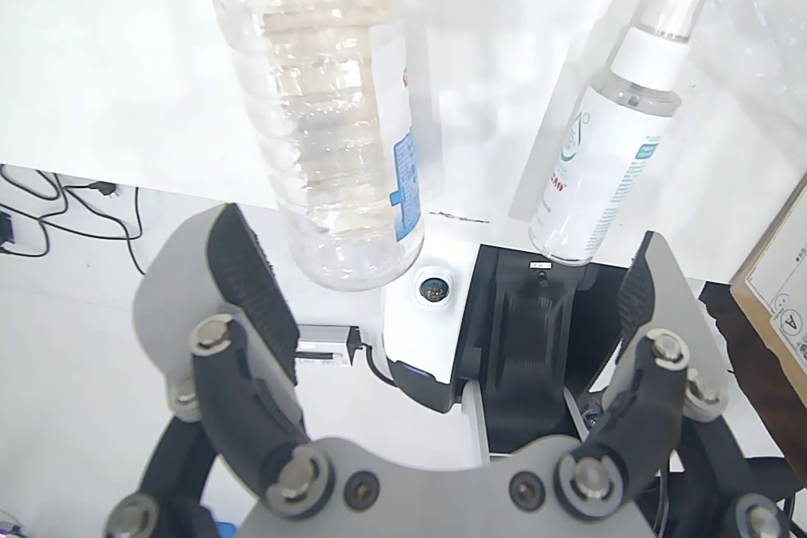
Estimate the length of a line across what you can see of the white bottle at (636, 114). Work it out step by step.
Physical span ~ 3.7 cm
Endpoints: (587, 88), (664, 129)
Span in pixels = sqrt((664 - 587)**2 + (129 - 88)**2) = 87 px
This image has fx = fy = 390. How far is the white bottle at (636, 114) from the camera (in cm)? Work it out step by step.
Distance = focal length * physical span / span in pixels = 390 * 3.7 / 87 = 16.6 cm
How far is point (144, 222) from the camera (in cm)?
102.1
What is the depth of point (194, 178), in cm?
22.4
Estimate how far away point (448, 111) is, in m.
0.20
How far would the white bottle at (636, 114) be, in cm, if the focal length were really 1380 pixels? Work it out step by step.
Distance = focal length * physical span / span in pixels = 1380 * 3.7 / 87 = 58.7 cm
